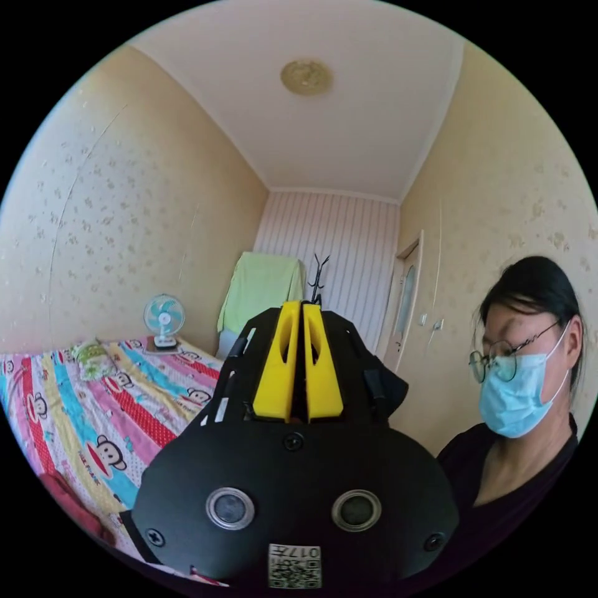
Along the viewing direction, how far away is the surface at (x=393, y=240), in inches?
Looking through the camera, the surface at (x=393, y=240) is about 87.7 in away.
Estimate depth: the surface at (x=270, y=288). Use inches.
The distance from the camera to the surface at (x=270, y=288) is 84.5 in.
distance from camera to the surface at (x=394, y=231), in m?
The distance from the camera to the surface at (x=394, y=231) is 2.227 m.
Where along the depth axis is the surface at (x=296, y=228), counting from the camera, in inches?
Along the camera's viewing axis, the surface at (x=296, y=228) is 96.1 in out.
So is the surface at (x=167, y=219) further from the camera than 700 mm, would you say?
Yes.
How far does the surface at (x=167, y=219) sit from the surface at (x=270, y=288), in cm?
Going straight from the surface at (x=270, y=288) to the surface at (x=167, y=219) covers 137.5 cm.
